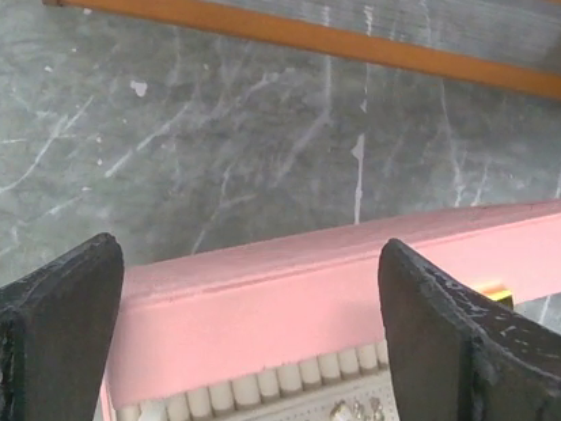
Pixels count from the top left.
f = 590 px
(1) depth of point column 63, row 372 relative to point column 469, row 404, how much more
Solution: 2.5 centimeters
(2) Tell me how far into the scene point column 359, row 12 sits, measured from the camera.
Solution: 49.0 centimeters
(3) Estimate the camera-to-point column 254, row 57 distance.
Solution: 45.5 centimeters
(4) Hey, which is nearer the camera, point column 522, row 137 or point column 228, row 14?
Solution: Point column 228, row 14
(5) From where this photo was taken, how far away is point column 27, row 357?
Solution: 9.1 centimeters
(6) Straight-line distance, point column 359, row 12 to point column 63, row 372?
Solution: 44.4 centimeters
